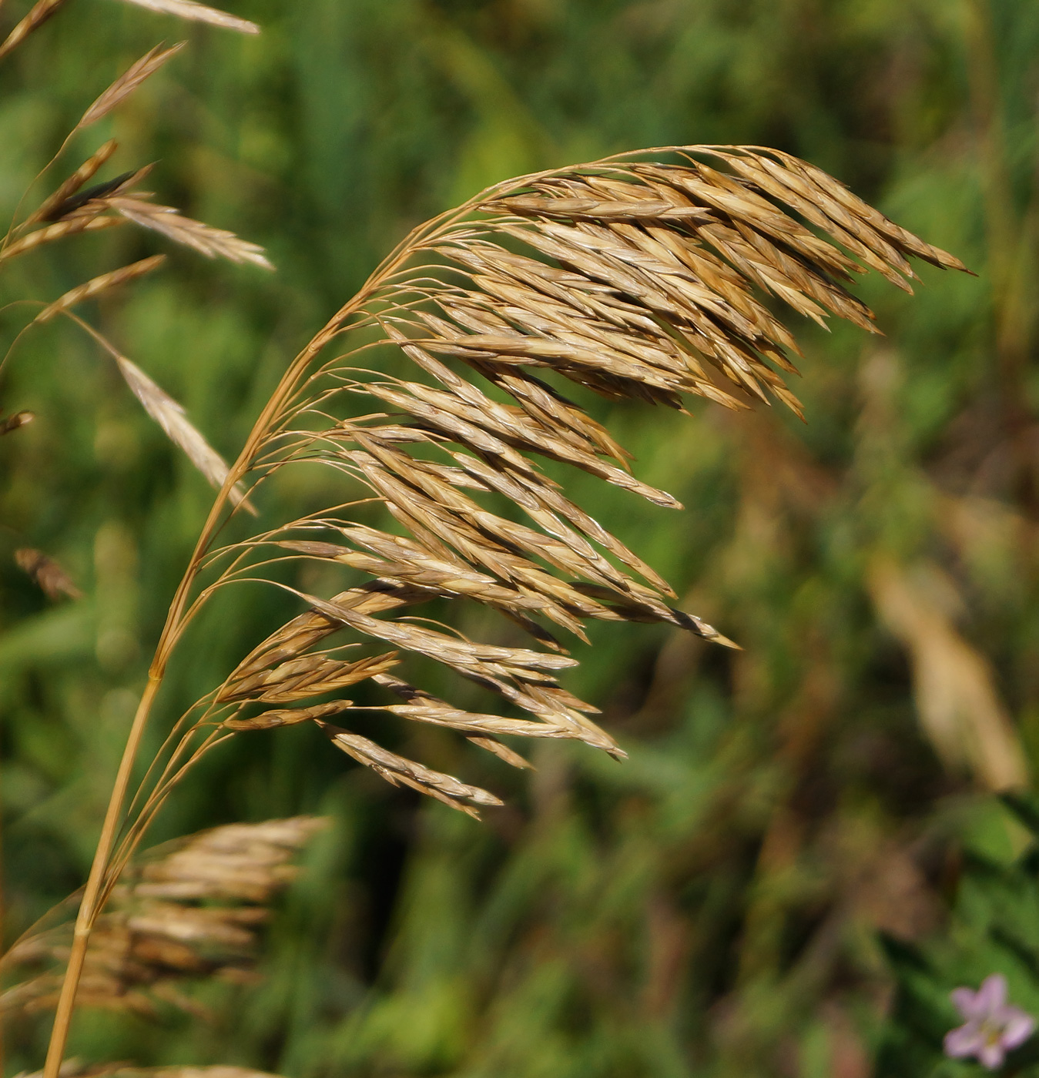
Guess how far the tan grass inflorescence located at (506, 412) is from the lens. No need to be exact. 22 cm.
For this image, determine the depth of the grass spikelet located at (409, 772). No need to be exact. 21 cm.
